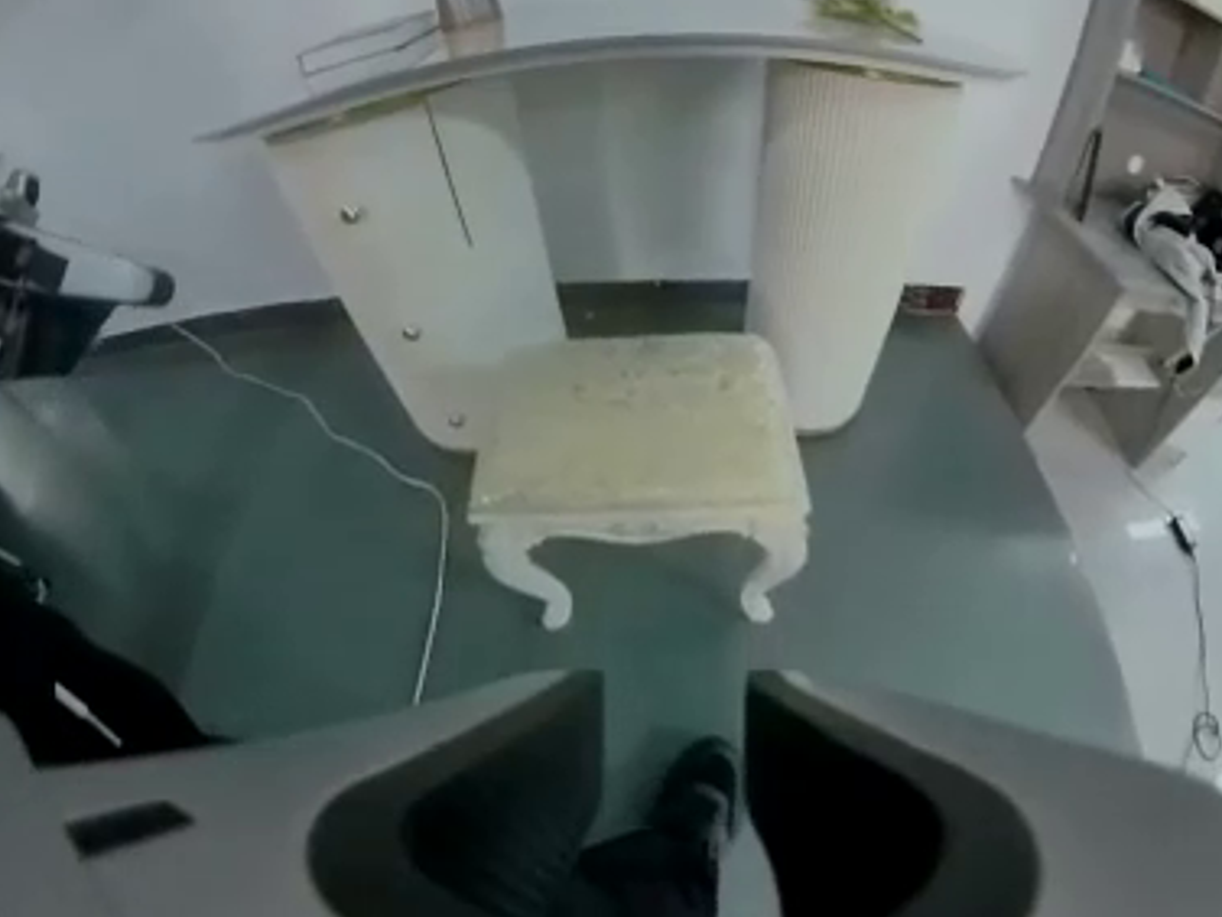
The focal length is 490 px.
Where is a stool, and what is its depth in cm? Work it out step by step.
Pixel: (625, 421)
Edges: (471, 488), (802, 473)
Size in the image = sqrt((802 - 471)^2 + (488 - 473)^2) = 331 px
True size ≈ 35.4 cm
Distance = focal length * true size / size in the image = 490 * 35.4 / 331 = 52.4 cm
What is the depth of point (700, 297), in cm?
136.6
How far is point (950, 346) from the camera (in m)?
1.284
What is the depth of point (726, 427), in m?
0.530
